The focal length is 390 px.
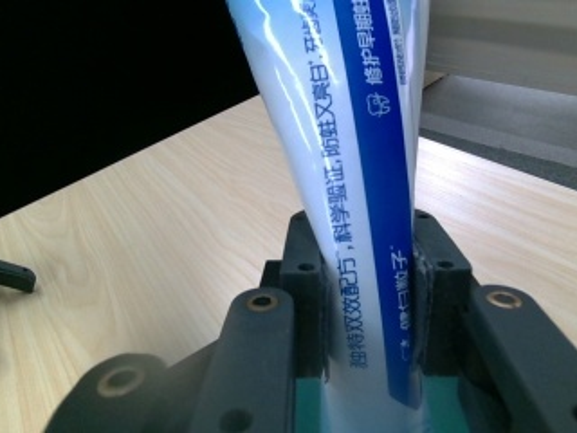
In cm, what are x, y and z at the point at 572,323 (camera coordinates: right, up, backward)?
(16.7, -6.3, -21.6)

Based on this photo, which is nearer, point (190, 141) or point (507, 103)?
point (190, 141)

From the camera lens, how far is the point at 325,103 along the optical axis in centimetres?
7.2

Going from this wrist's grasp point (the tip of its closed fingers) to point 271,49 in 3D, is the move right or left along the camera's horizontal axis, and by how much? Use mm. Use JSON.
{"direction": "left", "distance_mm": 22}

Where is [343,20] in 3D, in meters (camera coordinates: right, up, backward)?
(0.010, 0.034, -0.067)

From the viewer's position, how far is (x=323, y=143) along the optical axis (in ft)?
0.244

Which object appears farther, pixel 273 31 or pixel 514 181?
pixel 514 181

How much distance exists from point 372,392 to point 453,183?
29.2 cm

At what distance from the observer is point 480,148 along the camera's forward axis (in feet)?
4.764

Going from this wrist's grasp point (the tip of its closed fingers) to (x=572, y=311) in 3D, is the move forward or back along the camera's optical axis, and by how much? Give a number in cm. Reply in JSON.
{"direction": "forward", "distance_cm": 11.1}

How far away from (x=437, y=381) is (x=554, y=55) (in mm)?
1399

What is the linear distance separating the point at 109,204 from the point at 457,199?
36.8 cm

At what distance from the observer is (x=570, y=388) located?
1.83 inches

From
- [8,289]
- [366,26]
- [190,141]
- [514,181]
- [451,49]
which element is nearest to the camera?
[366,26]

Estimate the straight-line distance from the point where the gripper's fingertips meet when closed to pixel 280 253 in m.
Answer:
0.218

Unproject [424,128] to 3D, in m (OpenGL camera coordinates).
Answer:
(0.595, 0.382, -1.662)

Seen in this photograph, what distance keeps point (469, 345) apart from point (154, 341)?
0.264 m

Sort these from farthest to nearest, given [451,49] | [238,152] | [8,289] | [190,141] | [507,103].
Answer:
[507,103], [451,49], [190,141], [238,152], [8,289]

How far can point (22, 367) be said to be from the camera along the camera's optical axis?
30.5 centimetres

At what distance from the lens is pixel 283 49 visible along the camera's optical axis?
0.233ft

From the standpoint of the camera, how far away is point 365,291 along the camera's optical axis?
80 millimetres

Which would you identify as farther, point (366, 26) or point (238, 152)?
point (238, 152)

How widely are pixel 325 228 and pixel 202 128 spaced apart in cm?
50.8

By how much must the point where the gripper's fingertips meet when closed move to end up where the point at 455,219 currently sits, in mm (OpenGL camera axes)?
(115, 4, -193)

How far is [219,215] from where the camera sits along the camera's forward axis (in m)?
0.389

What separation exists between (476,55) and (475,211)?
127.8 centimetres

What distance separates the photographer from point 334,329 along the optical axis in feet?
0.277
